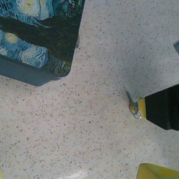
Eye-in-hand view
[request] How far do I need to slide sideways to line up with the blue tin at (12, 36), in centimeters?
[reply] 5.4 to the left
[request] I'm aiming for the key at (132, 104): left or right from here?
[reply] right
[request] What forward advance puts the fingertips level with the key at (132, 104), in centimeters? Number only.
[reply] 22.9
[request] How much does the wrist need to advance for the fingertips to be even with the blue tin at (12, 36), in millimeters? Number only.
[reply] 108
